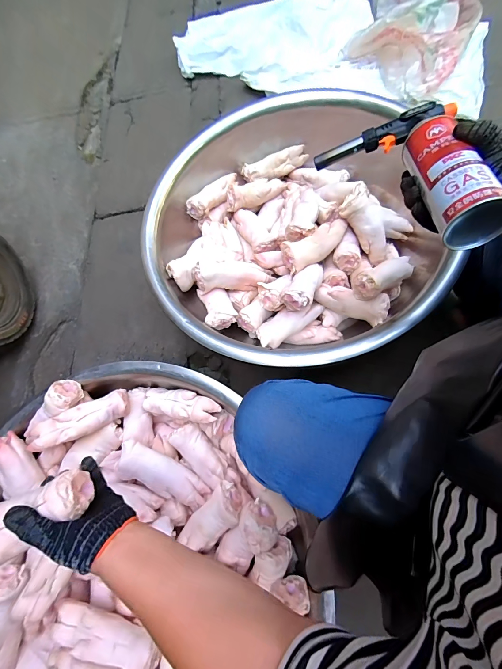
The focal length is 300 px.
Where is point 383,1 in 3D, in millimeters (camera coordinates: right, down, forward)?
(546, -1367, 1240)

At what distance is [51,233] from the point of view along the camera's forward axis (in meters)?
1.049

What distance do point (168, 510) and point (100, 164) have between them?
3.977ft

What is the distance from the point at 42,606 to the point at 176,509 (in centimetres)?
23.3

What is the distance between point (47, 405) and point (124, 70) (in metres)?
1.526

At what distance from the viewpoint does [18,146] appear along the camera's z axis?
122.5cm

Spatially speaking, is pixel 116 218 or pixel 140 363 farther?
pixel 116 218

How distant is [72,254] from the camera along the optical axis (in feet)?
3.283

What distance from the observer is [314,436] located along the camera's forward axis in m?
0.314

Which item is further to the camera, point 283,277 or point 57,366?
point 57,366

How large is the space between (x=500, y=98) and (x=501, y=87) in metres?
0.033

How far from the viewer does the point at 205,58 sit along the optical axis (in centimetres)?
120.8

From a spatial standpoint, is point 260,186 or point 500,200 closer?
point 500,200

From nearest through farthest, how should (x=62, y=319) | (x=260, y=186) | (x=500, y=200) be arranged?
(x=500, y=200)
(x=260, y=186)
(x=62, y=319)

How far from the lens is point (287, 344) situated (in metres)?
0.761

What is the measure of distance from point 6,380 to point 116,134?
0.994m

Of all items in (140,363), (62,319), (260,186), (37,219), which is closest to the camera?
(140,363)

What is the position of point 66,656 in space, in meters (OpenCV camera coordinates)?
(-0.282, 0.491, 0.460)

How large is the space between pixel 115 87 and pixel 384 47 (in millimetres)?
1075

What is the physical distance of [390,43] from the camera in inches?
41.86

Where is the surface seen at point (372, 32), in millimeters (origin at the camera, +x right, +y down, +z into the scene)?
(431, -1067, 1068)

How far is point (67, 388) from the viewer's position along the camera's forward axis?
0.593m

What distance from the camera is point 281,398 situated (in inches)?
13.07
